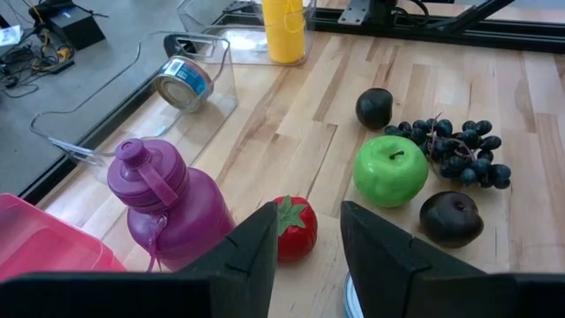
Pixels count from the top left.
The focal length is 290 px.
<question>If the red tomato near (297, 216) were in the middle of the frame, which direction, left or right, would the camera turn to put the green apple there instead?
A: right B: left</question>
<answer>A</answer>
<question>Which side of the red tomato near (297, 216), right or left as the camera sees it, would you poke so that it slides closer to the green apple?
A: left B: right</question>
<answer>A</answer>
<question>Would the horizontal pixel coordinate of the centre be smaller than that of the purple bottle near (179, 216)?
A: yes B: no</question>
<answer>B</answer>
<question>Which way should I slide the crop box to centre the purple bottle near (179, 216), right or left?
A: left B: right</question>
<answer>A</answer>
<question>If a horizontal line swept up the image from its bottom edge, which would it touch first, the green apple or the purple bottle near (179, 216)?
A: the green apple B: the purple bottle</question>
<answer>B</answer>
